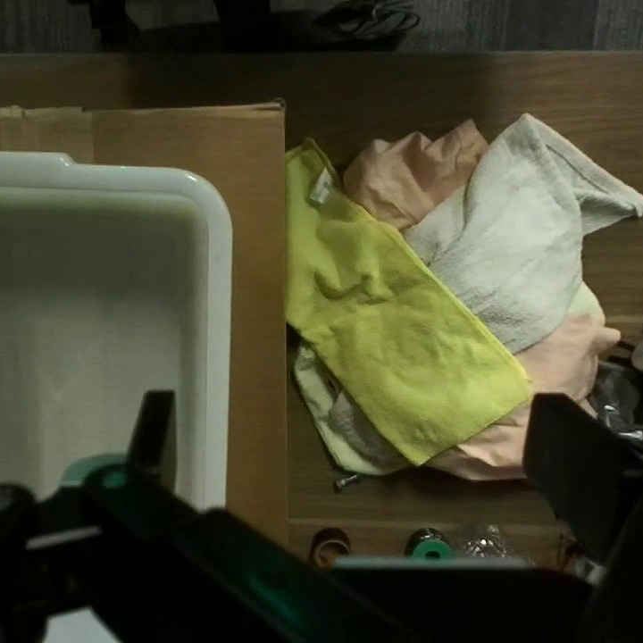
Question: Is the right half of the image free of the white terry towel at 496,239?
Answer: no

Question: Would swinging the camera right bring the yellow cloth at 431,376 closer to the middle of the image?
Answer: yes

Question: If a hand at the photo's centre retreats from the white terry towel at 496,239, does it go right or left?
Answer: left

